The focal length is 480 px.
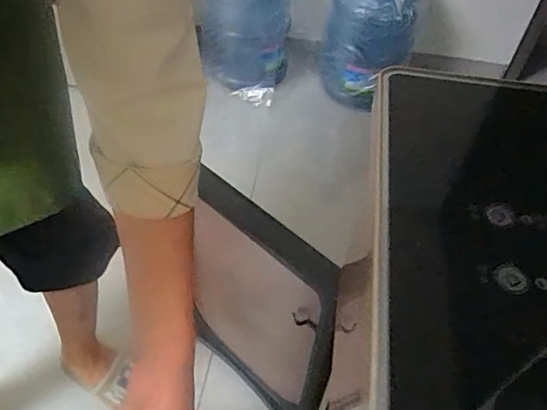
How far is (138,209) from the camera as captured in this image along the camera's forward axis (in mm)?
387

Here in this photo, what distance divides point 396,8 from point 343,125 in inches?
20.35

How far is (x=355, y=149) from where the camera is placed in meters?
1.652

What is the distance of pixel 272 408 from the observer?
3.056ft

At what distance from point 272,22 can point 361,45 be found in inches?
10.54

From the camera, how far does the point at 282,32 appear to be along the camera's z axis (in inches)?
54.81

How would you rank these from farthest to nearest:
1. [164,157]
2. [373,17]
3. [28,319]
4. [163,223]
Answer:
1. [373,17]
2. [28,319]
3. [163,223]
4. [164,157]

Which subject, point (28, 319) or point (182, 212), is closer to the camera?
point (182, 212)

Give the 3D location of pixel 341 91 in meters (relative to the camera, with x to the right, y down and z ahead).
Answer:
(0.211, -0.353, 1.454)

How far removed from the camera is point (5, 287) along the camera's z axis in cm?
103.1

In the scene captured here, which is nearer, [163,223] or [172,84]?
[172,84]

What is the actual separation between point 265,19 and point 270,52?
9.8 cm

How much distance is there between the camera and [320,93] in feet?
5.542

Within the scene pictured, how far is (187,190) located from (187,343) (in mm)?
128

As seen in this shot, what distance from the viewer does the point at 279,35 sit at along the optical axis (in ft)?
4.575

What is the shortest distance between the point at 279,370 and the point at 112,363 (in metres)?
0.315

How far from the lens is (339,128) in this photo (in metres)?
1.677

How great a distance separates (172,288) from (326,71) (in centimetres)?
125.6

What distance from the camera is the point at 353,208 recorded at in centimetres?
164.6

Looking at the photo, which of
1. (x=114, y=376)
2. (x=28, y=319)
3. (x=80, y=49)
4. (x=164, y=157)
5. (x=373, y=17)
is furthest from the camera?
(x=373, y=17)

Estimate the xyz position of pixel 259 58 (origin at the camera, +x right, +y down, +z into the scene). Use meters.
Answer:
(-0.042, -0.441, 1.410)

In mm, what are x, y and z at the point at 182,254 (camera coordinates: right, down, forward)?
(-77, 41, 407)
